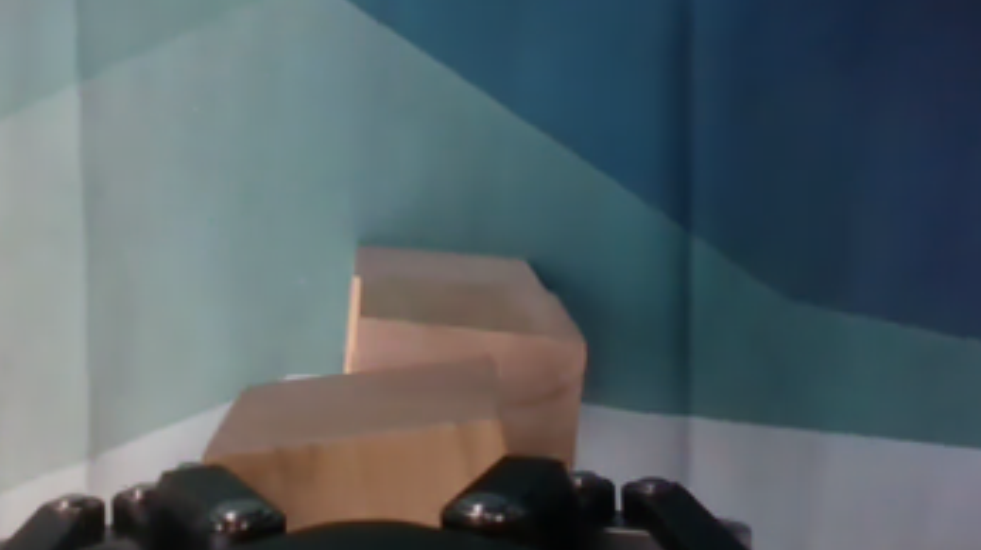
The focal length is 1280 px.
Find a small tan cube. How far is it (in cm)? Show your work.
Location: (449, 307)
Edges: (351, 336), (584, 367)
Apparent size = sqrt((584 - 351)**2 + (367 - 336)**2) = 235 px
Actual size ~ 5.9 cm
Depth = focal length * actual size / apparent size = 1280 * 5.9 / 235 = 32.1 cm
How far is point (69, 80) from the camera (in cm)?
43.3
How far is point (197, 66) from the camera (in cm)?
43.2
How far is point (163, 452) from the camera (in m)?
0.44
